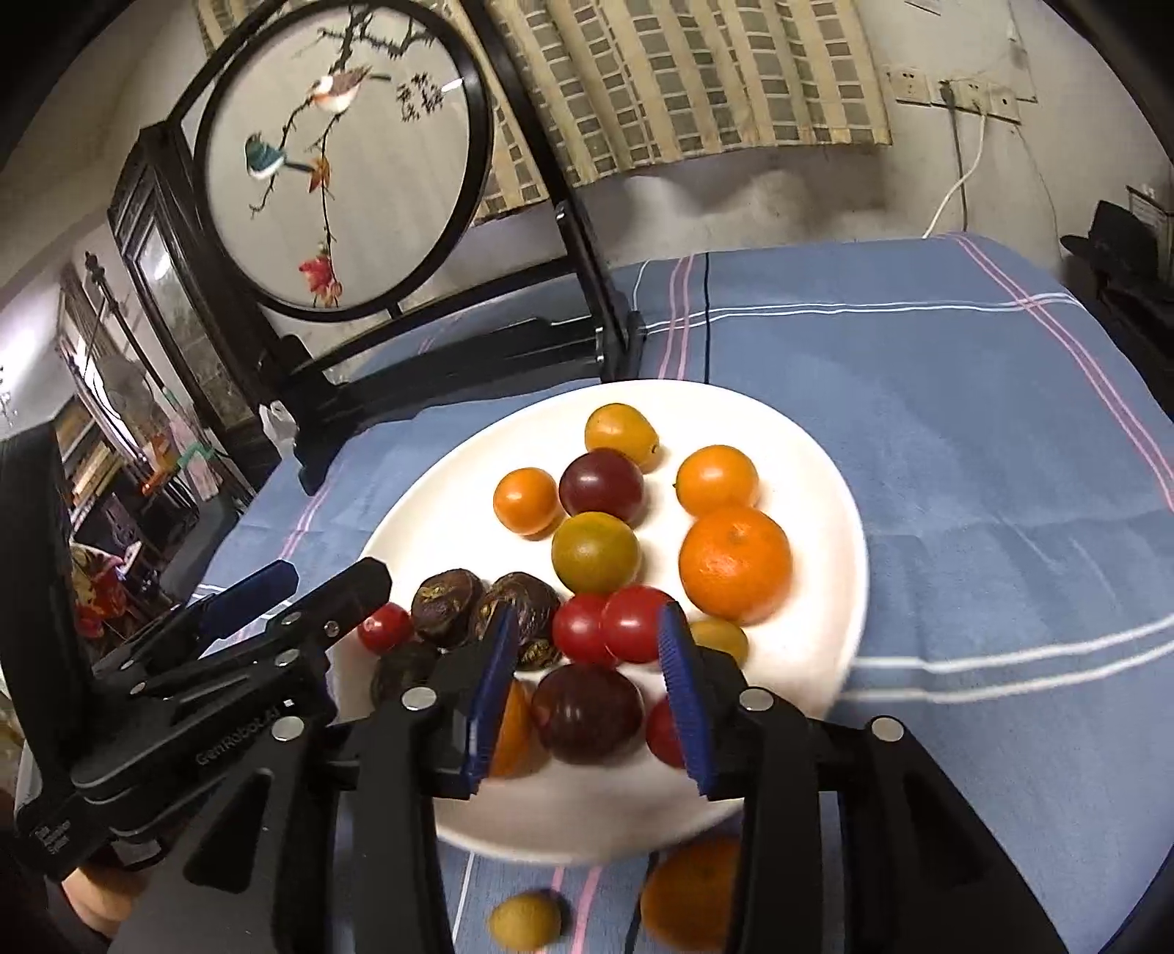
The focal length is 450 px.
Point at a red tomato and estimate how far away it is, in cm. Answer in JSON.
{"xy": [629, 621], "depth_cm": 15.0}
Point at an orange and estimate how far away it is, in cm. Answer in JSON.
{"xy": [735, 555], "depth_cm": 15.4}
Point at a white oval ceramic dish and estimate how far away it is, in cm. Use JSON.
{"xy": [564, 813], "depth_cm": 13.3}
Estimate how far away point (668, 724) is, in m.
0.128
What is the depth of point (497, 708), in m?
0.083
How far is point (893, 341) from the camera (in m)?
0.261
